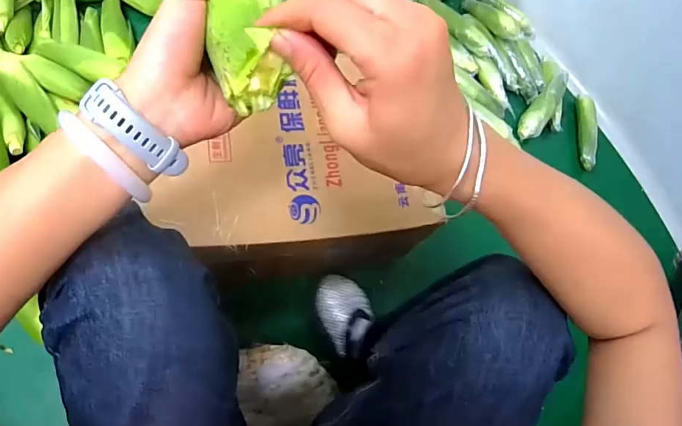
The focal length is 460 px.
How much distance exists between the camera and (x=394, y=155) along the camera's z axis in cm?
20.3

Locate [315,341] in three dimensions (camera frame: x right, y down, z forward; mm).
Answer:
(-32, 203, 697)

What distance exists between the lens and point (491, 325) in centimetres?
28.4

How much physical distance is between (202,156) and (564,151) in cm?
96.3

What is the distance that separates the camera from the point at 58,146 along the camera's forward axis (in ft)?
0.646

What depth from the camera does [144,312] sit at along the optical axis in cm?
23.5

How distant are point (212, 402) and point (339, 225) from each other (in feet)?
1.114

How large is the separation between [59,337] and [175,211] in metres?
0.306

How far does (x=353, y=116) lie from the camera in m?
0.202

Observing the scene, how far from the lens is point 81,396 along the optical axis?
0.251 meters

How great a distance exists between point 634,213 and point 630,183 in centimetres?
11.0

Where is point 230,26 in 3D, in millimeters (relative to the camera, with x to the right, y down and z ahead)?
(-52, -91, 204)

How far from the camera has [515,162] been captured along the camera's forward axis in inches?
10.00

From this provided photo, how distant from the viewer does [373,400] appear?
372 mm

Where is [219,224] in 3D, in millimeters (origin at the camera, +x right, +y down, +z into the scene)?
(-148, 15, 548)

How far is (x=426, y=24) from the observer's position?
18.1 centimetres
